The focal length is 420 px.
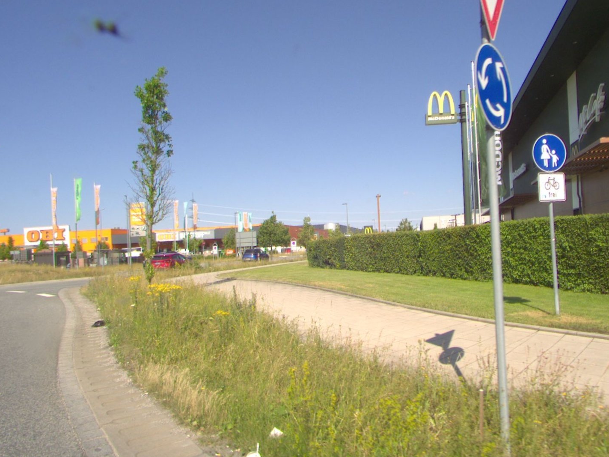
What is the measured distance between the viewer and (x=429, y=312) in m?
7.67

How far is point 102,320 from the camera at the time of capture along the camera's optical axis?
8.18 m

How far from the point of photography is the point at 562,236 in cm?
937

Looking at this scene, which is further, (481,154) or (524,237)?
(481,154)

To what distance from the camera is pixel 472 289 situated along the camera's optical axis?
10647 millimetres

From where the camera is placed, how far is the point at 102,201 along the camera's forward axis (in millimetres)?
49382

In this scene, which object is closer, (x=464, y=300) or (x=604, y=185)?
(x=464, y=300)

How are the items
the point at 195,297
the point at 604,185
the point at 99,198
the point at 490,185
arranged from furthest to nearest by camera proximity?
the point at 99,198 > the point at 490,185 > the point at 604,185 > the point at 195,297

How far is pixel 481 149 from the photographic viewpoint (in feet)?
69.4

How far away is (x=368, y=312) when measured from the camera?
824 centimetres

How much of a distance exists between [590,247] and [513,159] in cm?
3033

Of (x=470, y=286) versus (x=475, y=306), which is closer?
(x=475, y=306)

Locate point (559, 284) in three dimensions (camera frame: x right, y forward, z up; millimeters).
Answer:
(6133, 9641, -1285)

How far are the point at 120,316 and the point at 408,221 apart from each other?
232ft

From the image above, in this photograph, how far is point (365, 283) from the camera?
12880 millimetres

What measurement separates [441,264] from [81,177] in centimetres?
4379

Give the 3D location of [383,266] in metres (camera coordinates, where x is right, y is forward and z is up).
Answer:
(3.24, 16.92, -1.49)

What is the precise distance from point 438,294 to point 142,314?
6.56 m

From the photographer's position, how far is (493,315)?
6.96 m

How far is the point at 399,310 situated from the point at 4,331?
7.19m

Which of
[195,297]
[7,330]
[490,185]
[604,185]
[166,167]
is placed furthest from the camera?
[490,185]

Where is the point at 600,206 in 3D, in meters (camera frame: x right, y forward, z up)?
(12.41, 16.79, 0.89)

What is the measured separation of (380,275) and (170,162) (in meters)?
8.28
